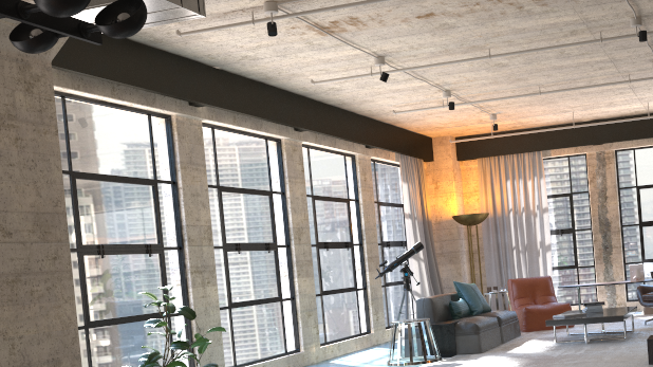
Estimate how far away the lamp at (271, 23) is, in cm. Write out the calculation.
Edge pixels: (269, 0), (274, 36)
True size ≈ 28.3 cm
Size in the image = √((274 - 269)² + (36 - 0)²) = 36 px
Focal length ≈ 940 px
Distance from the camera = focal length · true size / size in the image = 940 · 28.3 / 36 = 738.9 cm
